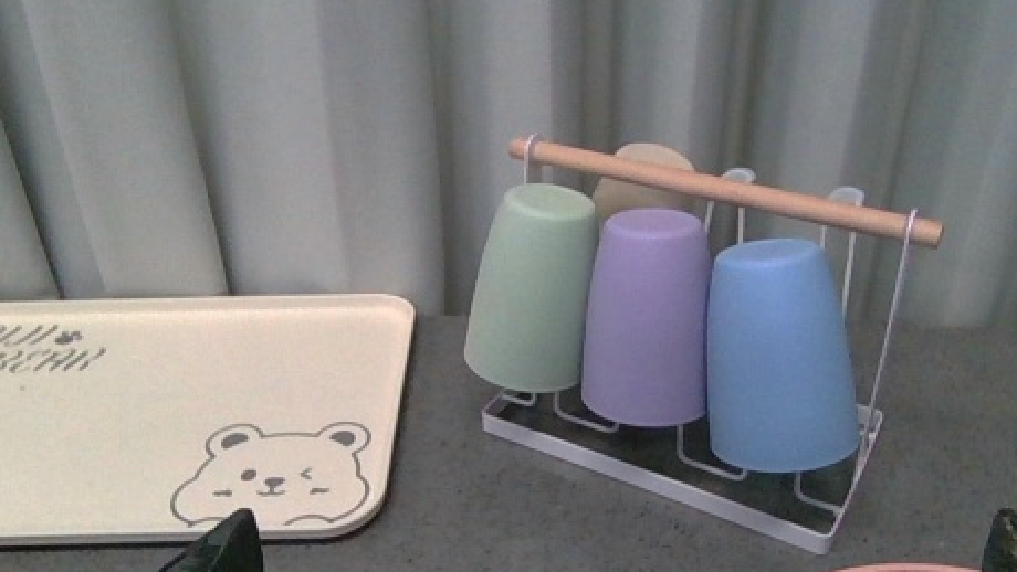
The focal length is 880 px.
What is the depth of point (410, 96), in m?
0.636
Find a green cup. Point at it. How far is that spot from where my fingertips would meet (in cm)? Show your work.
Where the fingertips would meet: at (602, 533), depth ≈ 10.0 cm
Green cup: at (540, 248), depth ≈ 48.4 cm
Ahead = object depth − fingertip depth = 48.4 − 10.0 = 38.4 cm
Right of the fingertips ≈ -0.4 cm
Down from the fingertips ≈ -7.0 cm
Distance = √(ahead² + right² + down²) = √(38.4² + (-0.4)² + (-7.0)²) = 39.0 cm
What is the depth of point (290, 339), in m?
0.684
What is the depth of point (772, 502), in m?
0.507
